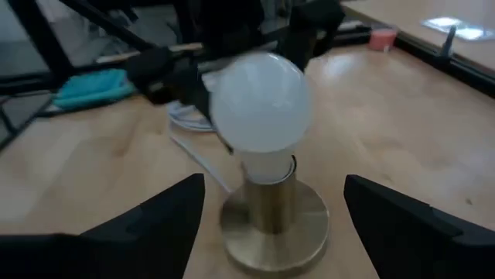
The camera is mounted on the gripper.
(1) What is the fingertip distance to the lightbulb near 260,96?
Solution: 50 mm.
